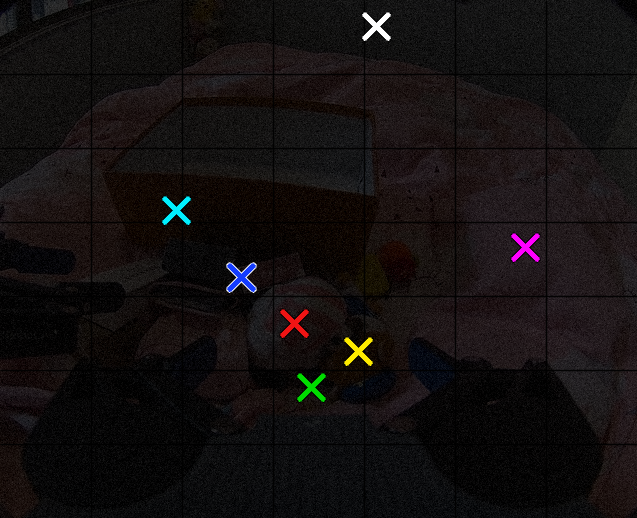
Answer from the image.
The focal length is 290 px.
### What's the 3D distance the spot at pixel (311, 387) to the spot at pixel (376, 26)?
About 2048 mm.

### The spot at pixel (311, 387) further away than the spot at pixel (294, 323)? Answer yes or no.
Yes.

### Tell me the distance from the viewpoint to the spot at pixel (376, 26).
About 1404 mm.

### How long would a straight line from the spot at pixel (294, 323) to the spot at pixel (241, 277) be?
About 74 mm.

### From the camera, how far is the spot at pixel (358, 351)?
About 238 mm.

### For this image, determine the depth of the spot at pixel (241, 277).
About 257 mm.

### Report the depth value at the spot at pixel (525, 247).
About 249 mm.

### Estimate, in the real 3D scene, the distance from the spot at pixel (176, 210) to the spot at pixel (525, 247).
About 365 mm.

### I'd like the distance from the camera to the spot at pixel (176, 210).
About 286 mm.

